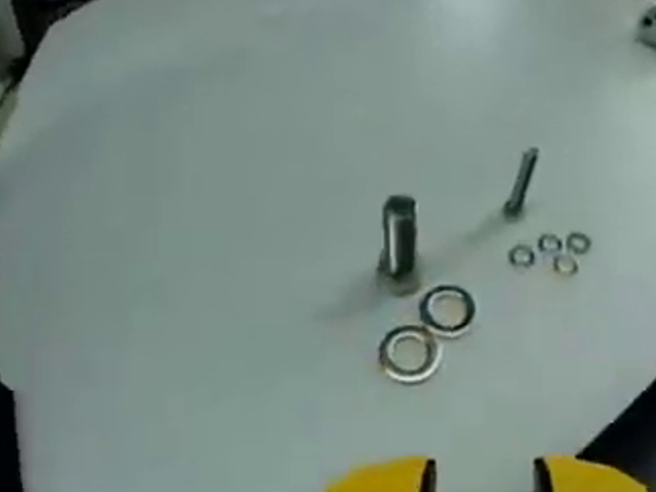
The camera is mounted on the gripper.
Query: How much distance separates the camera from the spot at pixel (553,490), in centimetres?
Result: 7.3 cm
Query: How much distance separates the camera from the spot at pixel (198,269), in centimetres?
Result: 30.8 cm
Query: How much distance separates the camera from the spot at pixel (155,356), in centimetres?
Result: 27.3 cm
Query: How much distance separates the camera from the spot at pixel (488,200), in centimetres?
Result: 30.4 cm
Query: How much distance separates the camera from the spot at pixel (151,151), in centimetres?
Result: 40.0 cm
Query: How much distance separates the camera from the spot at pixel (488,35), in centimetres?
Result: 45.7 cm
